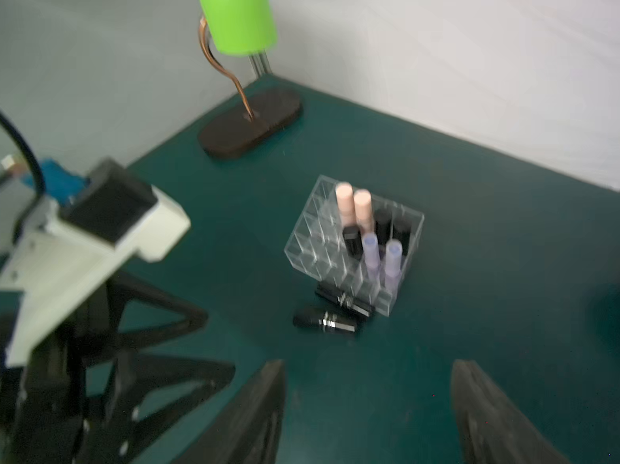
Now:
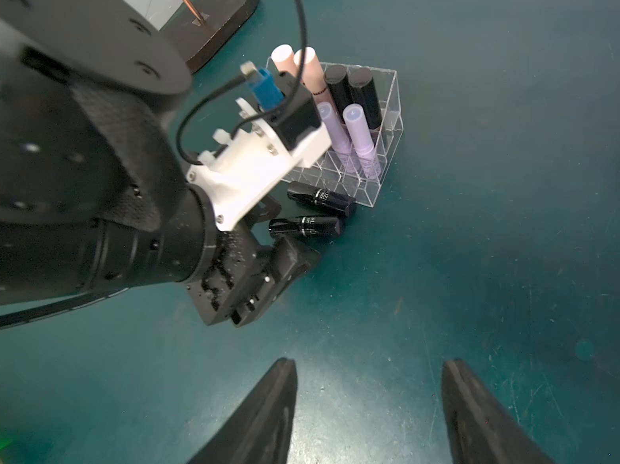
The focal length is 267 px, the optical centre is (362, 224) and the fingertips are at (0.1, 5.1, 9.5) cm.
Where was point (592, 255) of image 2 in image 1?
[565, 390]
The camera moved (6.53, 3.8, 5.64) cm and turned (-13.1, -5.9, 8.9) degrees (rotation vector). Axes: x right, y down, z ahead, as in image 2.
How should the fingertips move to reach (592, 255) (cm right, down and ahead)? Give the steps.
In image 1: (565, 390)
Lens distortion: small, but non-square pixels can throw off triangulation
Estimated depth ≈ 22.3 cm
Right of the camera = (x - centre x) · depth / focal length = (592 - 362) · 22.3 / 267 = 19.2 cm
Down from the camera = (y - centre y) · depth / focal length = (255 - 224) · 22.3 / 267 = 2.6 cm
Offset = (right, down, depth) - fingertips = (19.2, 2.6, 22.3) - (0.1, 5.1, 9.5) = (19.1, -2.5, 12.8) cm
Between the fingers? no
